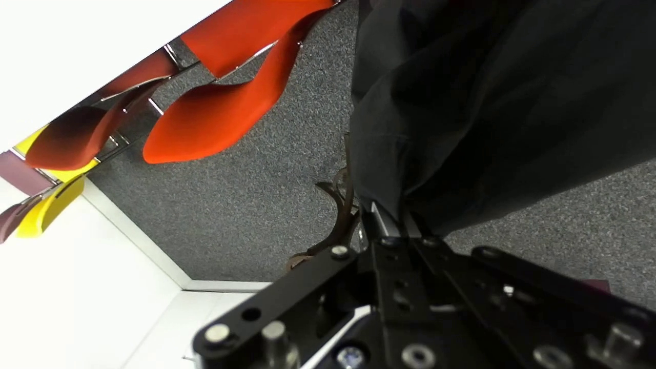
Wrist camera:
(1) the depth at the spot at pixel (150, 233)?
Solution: Approximately 294 cm.
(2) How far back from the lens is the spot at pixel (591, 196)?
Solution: Approximately 128 cm.
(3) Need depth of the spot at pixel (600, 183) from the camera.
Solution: I'd estimate 123 cm.
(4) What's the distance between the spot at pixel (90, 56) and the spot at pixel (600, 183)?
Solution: 154 cm or so.
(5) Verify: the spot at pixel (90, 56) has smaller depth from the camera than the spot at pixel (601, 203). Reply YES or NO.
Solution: YES
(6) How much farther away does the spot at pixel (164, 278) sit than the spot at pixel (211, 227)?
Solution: 60 cm more distance.
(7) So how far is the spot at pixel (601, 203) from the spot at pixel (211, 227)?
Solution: About 218 cm, straight-line.
